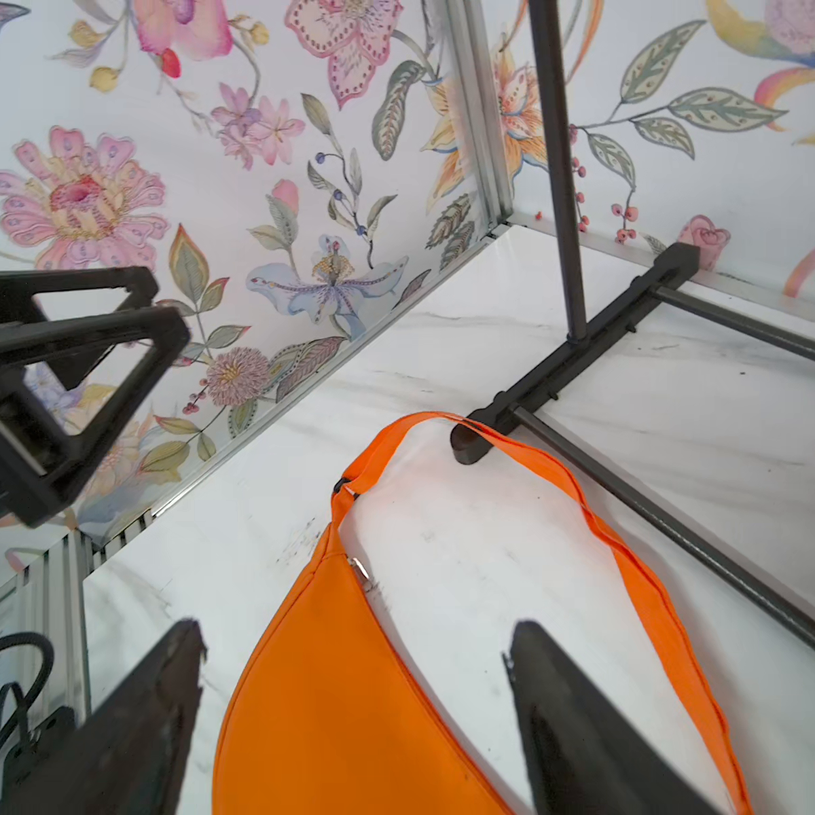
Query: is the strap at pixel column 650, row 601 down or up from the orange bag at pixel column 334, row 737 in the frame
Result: up
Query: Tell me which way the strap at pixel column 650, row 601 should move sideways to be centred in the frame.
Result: left
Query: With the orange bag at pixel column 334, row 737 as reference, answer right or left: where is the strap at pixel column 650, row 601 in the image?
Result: right
